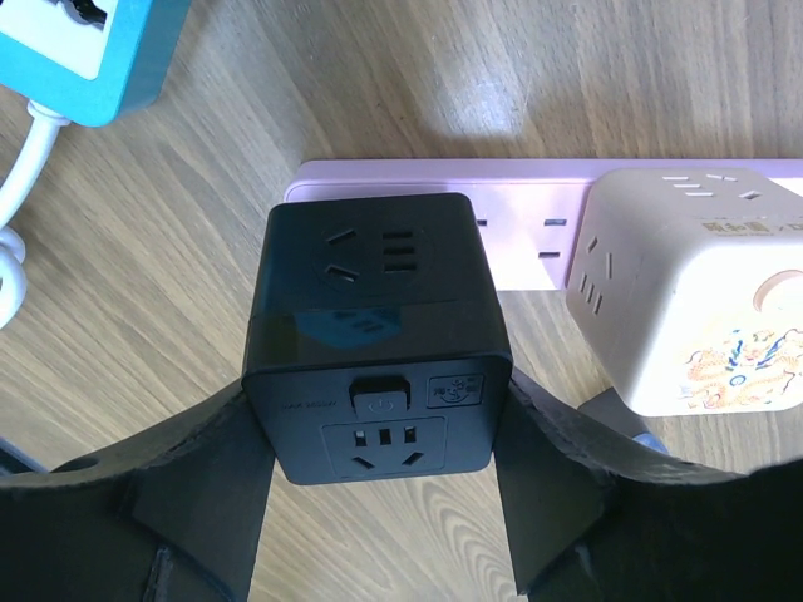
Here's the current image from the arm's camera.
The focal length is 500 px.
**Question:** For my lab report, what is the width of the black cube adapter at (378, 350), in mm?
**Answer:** 57 mm.

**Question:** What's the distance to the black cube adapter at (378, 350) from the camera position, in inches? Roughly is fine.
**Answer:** 4 in.

